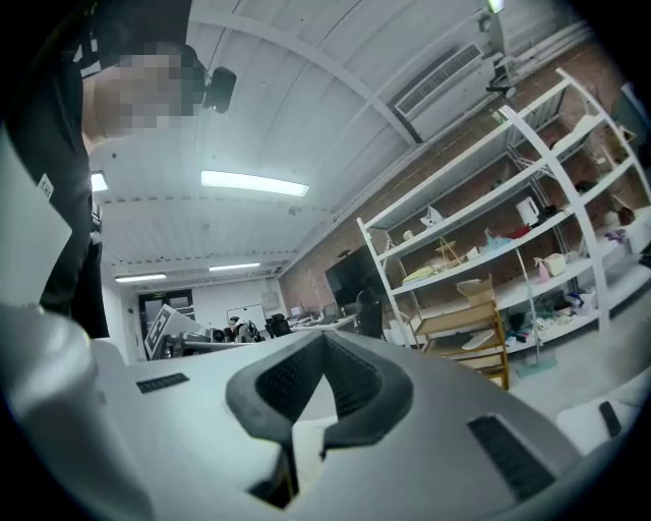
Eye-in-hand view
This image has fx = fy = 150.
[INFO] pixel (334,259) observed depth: 127.5 in.
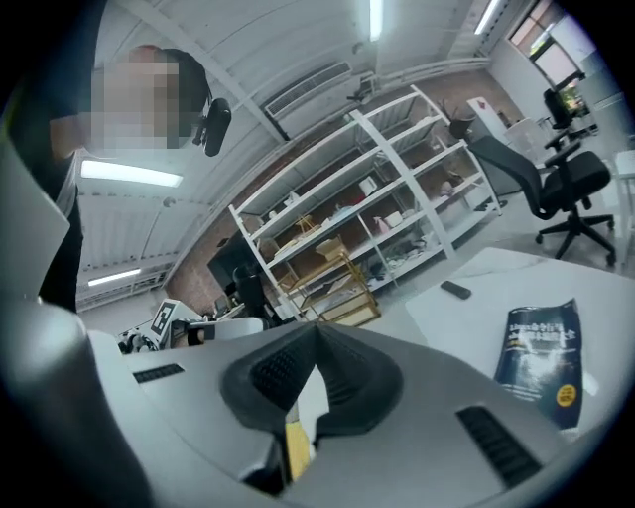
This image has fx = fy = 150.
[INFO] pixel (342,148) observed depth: 71.3 in.
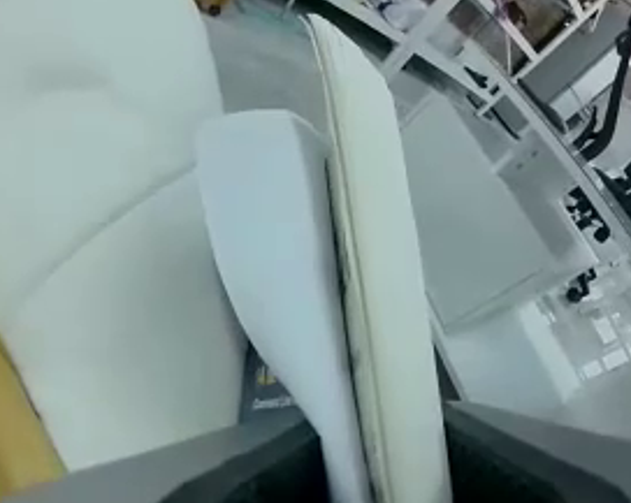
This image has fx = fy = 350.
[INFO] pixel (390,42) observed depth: 72.1 in.
